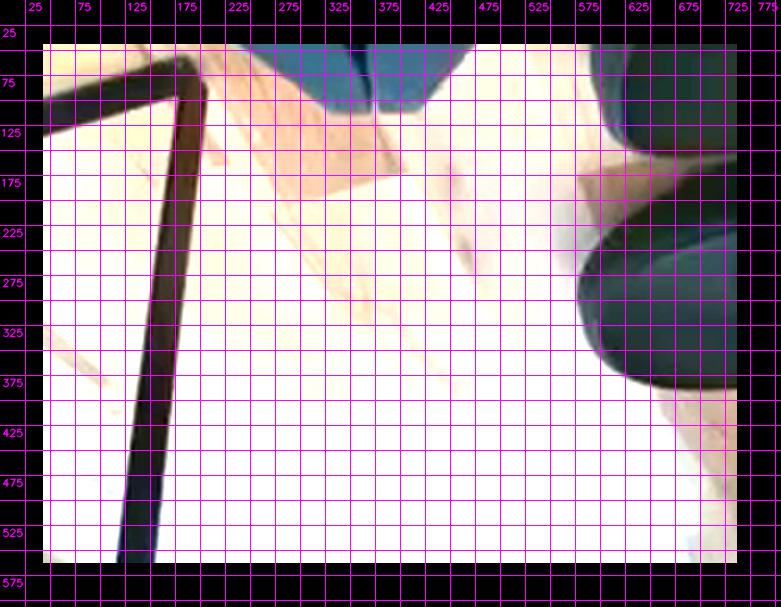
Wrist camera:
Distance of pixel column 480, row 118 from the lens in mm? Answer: 306
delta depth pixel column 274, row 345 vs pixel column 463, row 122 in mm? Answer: 92
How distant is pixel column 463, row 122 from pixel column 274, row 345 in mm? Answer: 126
